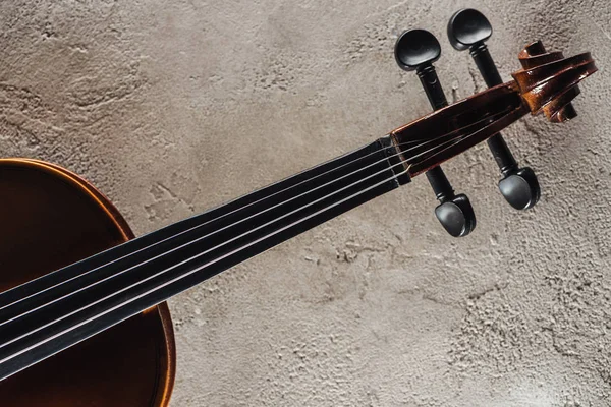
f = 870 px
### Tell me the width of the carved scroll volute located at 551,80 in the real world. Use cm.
4.1 centimeters.

